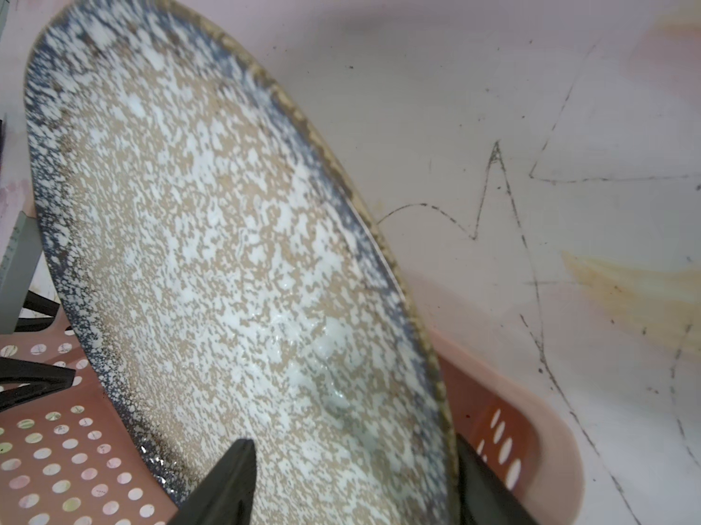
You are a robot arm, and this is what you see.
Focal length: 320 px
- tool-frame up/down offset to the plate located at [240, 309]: up: 0.020 meters
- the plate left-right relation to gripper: left
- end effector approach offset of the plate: 0.045 meters
